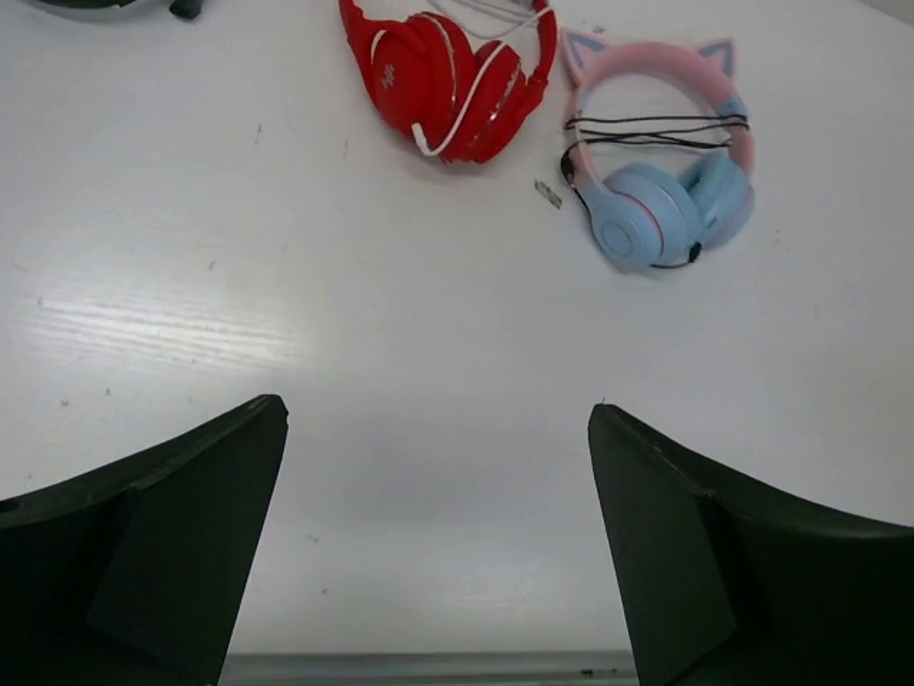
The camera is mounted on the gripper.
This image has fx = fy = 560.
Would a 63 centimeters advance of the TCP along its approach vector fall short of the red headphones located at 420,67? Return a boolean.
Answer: False
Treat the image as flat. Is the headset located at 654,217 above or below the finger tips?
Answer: The headset located at 654,217 appears above the finger tips in the image.
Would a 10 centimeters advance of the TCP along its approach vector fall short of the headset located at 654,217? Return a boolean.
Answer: True
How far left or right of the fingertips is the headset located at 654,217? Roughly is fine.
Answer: Probably 6 inches to the right.
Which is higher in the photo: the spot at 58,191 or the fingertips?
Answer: The spot at 58,191 is higher in the photo.
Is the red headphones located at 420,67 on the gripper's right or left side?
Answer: That's left.
